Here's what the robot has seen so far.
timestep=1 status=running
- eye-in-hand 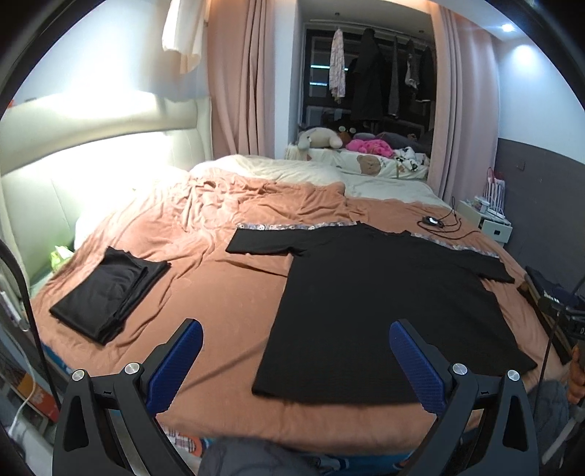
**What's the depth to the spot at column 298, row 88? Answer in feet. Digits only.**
5.3

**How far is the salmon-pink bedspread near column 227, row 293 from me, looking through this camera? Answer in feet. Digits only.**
1.4

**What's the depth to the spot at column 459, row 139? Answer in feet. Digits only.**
4.0

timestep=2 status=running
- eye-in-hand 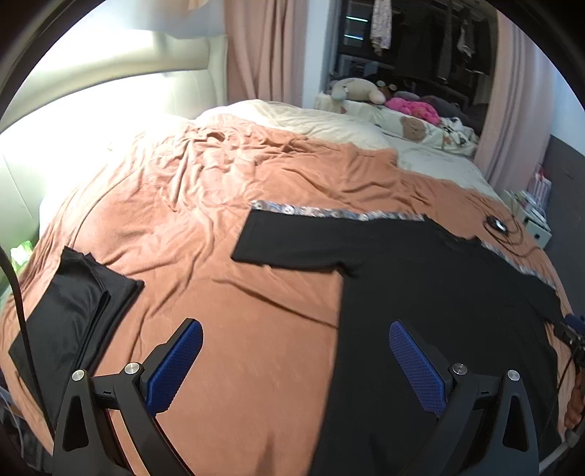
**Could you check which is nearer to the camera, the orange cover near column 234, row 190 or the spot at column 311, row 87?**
orange cover near column 234, row 190

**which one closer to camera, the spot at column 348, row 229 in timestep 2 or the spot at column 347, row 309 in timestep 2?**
spot at column 347, row 309 in timestep 2

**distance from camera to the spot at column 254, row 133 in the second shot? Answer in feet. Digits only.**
2.4

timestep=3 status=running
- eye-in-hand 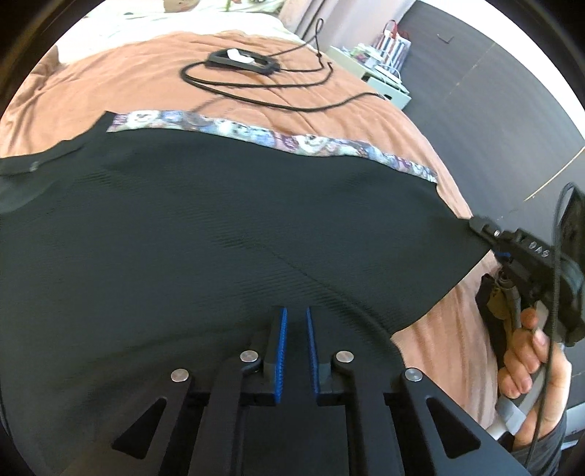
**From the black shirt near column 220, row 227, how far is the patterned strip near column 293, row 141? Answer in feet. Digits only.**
0.4

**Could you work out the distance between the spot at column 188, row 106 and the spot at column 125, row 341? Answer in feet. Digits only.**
0.7

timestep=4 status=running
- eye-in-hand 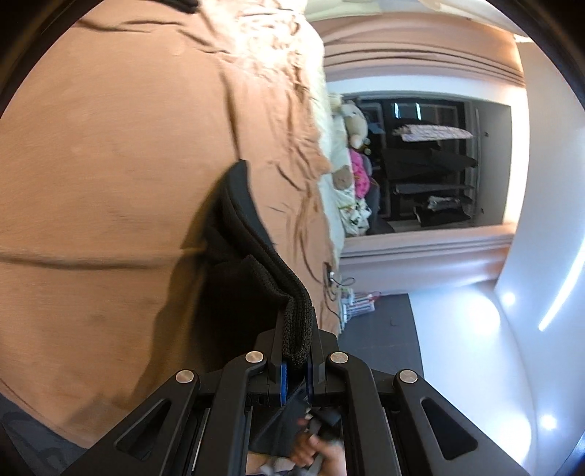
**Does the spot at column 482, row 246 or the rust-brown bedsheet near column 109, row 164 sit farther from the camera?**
spot at column 482, row 246

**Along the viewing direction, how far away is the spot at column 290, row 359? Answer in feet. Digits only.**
0.3

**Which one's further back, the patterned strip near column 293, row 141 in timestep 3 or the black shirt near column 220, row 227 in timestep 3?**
patterned strip

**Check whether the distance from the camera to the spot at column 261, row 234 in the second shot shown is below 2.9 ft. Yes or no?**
yes

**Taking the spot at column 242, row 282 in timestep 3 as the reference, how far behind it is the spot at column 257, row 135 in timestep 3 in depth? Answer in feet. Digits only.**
0.2

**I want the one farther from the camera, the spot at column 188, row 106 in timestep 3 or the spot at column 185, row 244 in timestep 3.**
spot at column 188, row 106 in timestep 3

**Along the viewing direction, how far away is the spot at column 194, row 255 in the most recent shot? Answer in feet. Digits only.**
0.7

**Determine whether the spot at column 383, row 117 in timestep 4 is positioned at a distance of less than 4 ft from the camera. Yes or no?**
no

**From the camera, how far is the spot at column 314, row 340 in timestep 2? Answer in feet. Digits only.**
0.9

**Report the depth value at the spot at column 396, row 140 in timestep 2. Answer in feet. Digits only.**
3.6

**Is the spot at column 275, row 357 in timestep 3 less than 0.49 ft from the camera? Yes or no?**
yes

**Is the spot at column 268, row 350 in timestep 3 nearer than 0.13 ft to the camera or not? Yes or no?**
no

